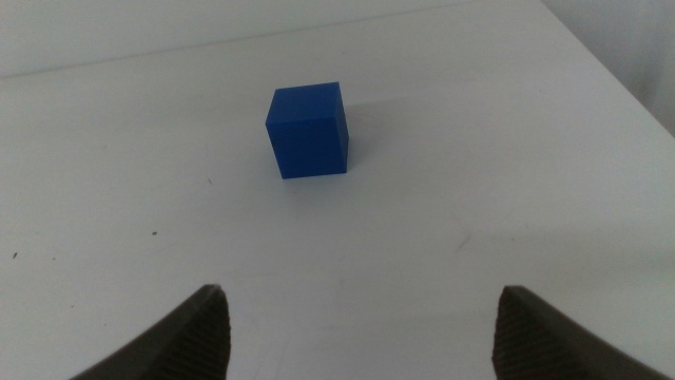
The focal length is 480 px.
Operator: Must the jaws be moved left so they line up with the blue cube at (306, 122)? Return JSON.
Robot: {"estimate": true}
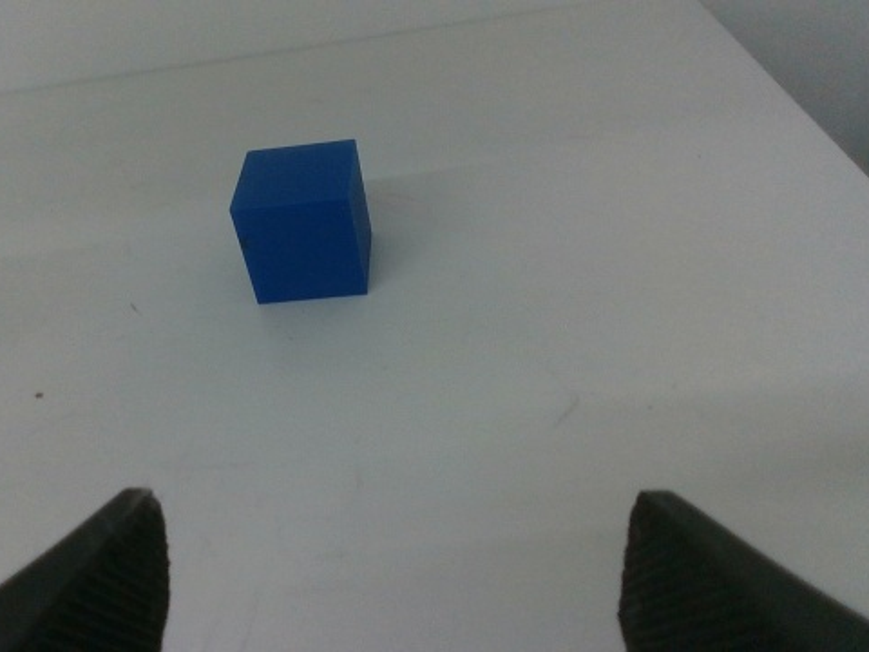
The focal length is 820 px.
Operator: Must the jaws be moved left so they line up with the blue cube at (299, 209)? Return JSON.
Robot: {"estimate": true}
